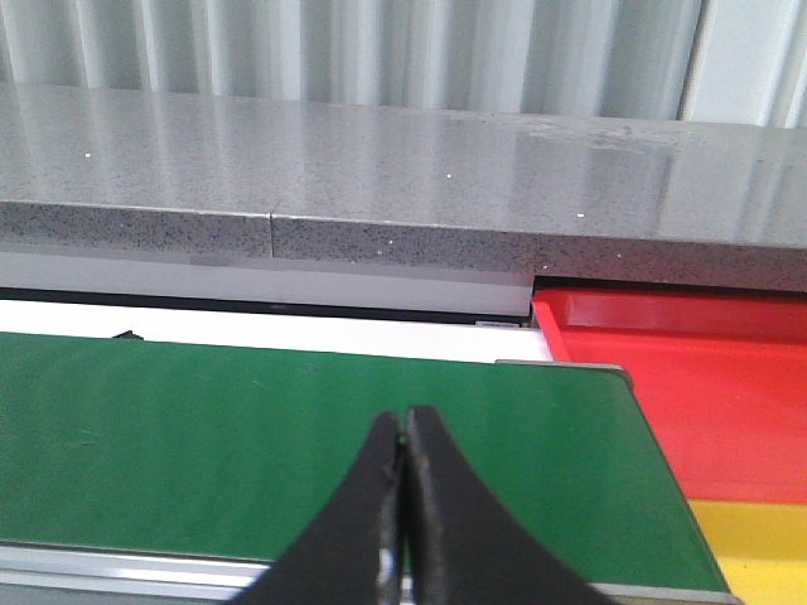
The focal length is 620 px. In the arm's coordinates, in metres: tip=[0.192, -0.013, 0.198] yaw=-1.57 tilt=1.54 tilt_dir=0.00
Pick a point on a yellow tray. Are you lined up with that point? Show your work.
Yellow tray: pixel (758, 541)
Where the gripper would land if lowered straight down: below the image
Error right in the image ≈ 0.190 m
Error up in the image ≈ 0.159 m
Image right, in the arm's axes = (cos(yaw), sin(yaw)) = (cos(-1.57), sin(-1.57)) = (0.001, -1.000)
Image up, in the arm's axes = (-sin(yaw), cos(yaw)) = (1.000, 0.001)
Move = error right × image right + error up × image up = 0.190 × (0.001, -1.000) + 0.159 × (1.000, 0.001) = (0.159, -0.190) m
Target = tip + move = (0.192, -0.013) + (0.159, -0.190) = (0.351, -0.203) m
Length of the move = √(0.159² + (-0.190)²) = 0.248 m
Lined up (within 0.02 m)? 0.248 ≥ 0.02, so no
